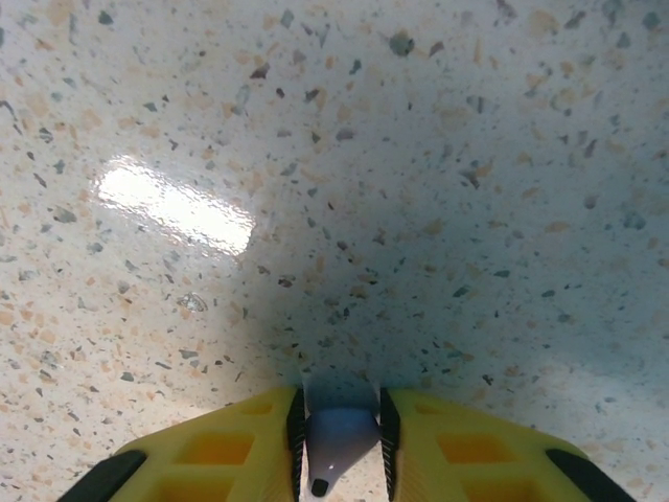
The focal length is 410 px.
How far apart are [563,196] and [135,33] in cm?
7.6

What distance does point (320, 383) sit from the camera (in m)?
0.090

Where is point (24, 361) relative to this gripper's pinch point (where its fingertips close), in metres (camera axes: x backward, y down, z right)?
(-0.003, -0.010, -0.075)

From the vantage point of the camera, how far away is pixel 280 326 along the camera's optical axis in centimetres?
8.5

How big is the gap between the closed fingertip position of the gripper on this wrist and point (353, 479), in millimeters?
23

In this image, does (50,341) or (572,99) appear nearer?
(572,99)

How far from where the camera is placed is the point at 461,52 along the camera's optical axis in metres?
0.062

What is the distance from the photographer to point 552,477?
0.055 metres

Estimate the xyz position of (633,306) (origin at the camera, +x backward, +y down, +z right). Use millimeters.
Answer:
(-76, 10, 56)

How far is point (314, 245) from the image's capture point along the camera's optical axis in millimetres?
77

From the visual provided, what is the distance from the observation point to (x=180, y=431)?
69 mm

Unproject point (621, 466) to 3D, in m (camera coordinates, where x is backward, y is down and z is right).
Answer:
(-0.092, 0.048, 0.065)

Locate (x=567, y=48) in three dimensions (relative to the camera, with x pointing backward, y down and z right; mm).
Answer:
(-61, -31, 35)

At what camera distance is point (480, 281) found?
77mm

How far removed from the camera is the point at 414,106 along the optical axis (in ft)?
0.216

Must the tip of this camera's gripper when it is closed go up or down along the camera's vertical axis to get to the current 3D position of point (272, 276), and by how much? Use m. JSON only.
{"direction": "up", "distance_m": 0.030}

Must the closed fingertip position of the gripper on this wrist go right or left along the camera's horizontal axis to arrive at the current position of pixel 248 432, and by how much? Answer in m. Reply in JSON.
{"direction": "left", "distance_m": 0.016}

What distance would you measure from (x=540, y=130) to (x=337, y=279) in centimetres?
4.4

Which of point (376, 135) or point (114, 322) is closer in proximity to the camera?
point (376, 135)

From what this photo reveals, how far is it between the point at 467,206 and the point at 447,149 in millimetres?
11

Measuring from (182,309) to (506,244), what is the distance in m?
0.065

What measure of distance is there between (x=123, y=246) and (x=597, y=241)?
8.9 centimetres

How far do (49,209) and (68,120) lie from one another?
19mm

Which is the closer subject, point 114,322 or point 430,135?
point 430,135

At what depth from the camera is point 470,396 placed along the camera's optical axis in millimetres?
88
